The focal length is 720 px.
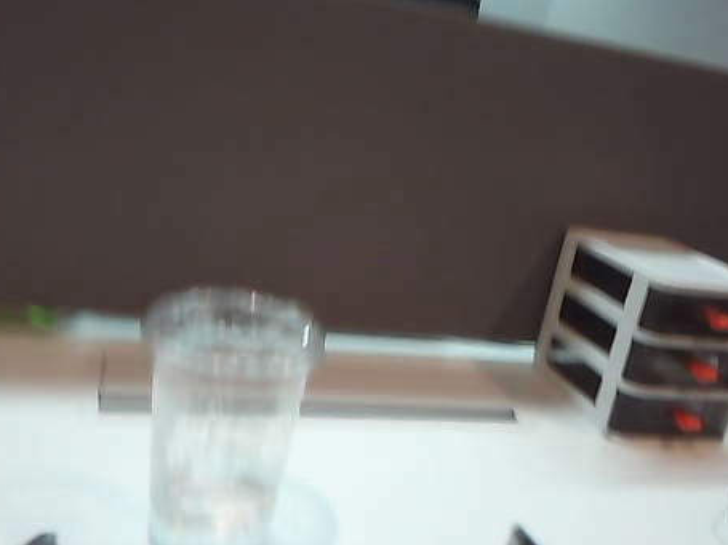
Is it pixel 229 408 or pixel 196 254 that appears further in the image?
pixel 196 254

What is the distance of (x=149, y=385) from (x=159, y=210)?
15.8cm

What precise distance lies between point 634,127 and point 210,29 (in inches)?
16.61

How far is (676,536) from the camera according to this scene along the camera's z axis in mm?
560

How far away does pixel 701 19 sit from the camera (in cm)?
213.4

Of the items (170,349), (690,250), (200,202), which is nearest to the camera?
(170,349)

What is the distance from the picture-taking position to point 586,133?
2.372ft

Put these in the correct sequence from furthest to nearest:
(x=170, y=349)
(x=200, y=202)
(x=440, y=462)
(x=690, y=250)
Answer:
1. (x=690, y=250)
2. (x=200, y=202)
3. (x=440, y=462)
4. (x=170, y=349)

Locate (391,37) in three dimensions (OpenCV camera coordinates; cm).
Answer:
(2.4, -21.0, 64.7)

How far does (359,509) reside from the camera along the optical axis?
516 millimetres

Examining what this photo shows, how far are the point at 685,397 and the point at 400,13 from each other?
1.423 feet

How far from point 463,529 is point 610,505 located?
0.472 feet

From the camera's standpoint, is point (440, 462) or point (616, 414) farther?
point (616, 414)

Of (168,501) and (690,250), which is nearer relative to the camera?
(168,501)

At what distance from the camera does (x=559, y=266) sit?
0.77 meters

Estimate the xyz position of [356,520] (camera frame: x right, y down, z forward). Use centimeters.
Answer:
(-0.6, 17.1, 50.2)

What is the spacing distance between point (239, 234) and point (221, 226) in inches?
0.72

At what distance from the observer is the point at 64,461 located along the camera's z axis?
50.6 cm

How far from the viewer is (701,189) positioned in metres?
0.78

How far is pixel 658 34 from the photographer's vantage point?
217.5 cm

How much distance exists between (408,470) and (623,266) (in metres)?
0.28

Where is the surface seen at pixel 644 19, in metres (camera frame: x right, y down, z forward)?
(0.832, -0.752, 2.180)

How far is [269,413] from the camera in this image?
372mm
